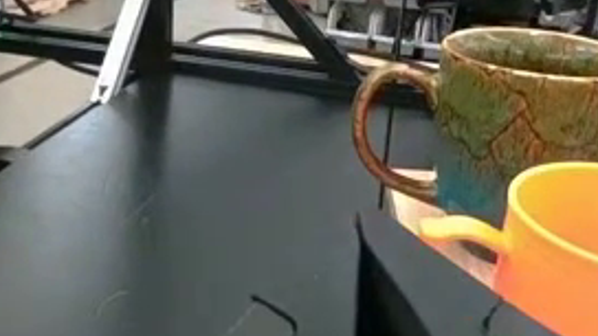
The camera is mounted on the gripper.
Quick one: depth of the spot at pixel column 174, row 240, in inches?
18.8 inches

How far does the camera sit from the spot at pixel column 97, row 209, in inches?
20.0 inches

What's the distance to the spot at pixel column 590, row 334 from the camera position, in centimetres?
23.1 centimetres

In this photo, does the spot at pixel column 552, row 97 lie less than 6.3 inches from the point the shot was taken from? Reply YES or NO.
NO

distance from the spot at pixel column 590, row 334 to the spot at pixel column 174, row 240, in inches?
11.9 inches

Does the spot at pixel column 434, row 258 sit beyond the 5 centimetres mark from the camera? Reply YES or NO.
YES

